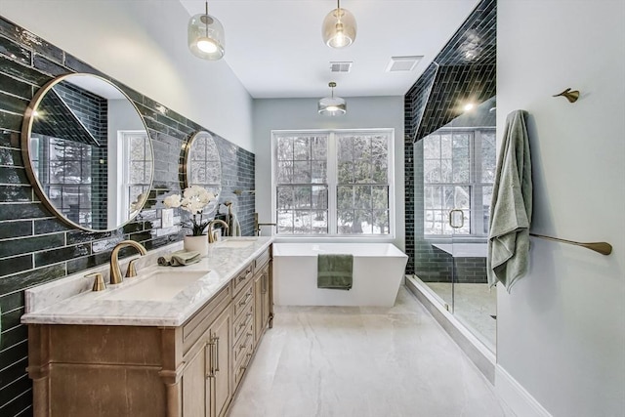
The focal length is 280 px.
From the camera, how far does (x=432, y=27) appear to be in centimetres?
256

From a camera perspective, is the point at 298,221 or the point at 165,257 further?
the point at 298,221

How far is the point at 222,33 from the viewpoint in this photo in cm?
184

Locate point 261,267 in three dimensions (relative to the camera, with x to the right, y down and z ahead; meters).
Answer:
(-0.45, 0.51, 2.48)

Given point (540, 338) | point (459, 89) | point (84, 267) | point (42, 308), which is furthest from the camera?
point (459, 89)

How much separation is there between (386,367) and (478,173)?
1907 millimetres

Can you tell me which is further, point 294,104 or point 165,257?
point 294,104

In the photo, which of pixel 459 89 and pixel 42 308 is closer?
pixel 42 308

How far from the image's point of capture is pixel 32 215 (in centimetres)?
110

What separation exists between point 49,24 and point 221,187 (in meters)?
1.93

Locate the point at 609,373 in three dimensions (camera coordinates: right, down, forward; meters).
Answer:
(1.26, 0.70, 1.21)

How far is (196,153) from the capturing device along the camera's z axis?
2.45 meters

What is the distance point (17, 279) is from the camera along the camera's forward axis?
105 cm

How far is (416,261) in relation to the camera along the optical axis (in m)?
4.09

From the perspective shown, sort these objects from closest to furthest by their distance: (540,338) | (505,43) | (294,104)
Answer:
(540,338) → (505,43) → (294,104)

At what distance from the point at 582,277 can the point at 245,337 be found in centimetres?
196

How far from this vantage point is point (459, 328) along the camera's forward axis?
2551mm

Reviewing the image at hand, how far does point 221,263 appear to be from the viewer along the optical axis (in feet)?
6.06

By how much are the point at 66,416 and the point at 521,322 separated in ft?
7.58

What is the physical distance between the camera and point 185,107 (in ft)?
7.50

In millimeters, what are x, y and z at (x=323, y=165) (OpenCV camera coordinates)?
(174, -665, 4395)

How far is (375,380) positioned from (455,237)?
177 cm

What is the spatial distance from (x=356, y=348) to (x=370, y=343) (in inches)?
6.3
